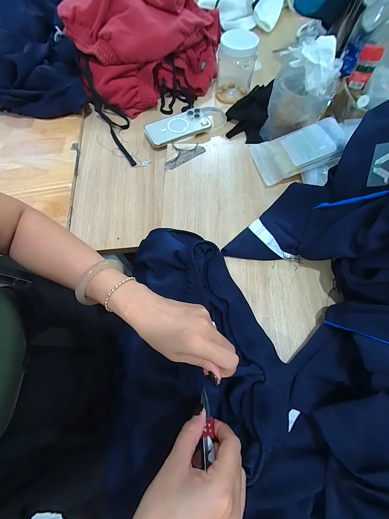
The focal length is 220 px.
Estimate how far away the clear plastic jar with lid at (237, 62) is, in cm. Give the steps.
Opposite edges: (241, 28), (229, 104)
True span: about 20.1 cm
Span in pixels = sqrt((241 - 229)^2 + (104 - 28)^2) = 77 px
Distance from the camera = focal length * true span / span in pixels = 220 * 20.1 / 77 = 57.4 cm
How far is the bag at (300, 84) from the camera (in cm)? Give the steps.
Opposite edges: (309, 27), (270, 141)
True span: about 23.5 cm
Span in pixels = sqrt((309 - 270)^2 + (141 - 27)^2) = 120 px
Distance from the camera = focal length * true span / span in pixels = 220 * 23.5 / 120 = 43.1 cm
